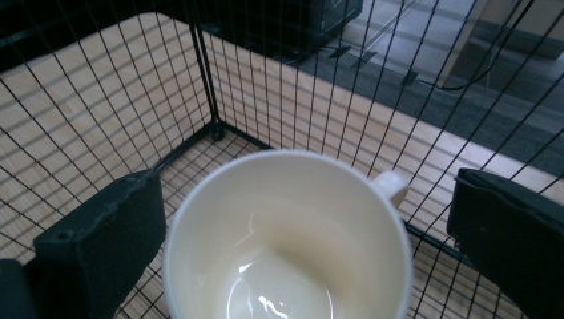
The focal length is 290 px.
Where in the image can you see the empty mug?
[286,245]

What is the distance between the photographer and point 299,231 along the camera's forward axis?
5.59 inches

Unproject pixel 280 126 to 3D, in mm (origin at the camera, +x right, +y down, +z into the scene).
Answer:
(-1, -31, 275)

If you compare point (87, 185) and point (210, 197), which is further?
point (87, 185)

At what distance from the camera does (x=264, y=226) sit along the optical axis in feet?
0.465

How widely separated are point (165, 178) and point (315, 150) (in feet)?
0.423

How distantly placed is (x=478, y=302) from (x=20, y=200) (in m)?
0.332

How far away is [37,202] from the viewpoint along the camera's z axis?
211 millimetres

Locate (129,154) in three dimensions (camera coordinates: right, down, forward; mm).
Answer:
(-134, -4, 255)

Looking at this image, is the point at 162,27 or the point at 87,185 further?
the point at 162,27

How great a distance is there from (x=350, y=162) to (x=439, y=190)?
0.072m

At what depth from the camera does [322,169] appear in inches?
4.82

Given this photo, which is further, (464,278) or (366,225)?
(464,278)

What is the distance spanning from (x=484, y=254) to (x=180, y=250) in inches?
3.62

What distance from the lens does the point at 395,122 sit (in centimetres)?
27.7

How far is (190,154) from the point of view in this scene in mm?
253

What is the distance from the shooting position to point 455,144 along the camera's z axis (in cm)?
26.1

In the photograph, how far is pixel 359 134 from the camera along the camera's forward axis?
0.881 feet
